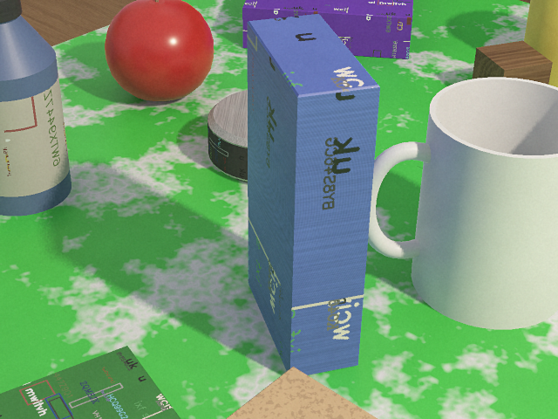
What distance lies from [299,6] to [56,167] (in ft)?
0.972

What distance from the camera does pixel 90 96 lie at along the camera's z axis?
78.1 centimetres

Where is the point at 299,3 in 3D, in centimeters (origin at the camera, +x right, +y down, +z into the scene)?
(1.8, -17.6, 84.5)

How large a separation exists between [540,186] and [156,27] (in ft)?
1.108

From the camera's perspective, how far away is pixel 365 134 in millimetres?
447

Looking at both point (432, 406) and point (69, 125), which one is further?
point (69, 125)

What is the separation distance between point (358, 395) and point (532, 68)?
344mm

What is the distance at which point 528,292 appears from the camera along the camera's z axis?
542 mm

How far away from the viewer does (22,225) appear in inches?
24.90

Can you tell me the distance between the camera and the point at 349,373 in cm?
52.4

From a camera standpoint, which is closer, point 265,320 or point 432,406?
point 432,406

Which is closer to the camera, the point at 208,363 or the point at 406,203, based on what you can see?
the point at 208,363

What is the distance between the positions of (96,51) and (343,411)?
20.84 inches

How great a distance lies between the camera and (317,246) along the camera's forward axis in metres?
0.475

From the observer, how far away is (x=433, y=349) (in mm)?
540

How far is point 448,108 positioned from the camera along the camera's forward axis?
0.562m

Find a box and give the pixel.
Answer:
(309, 188)

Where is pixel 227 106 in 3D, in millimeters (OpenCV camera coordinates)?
(-37, -73, 697)
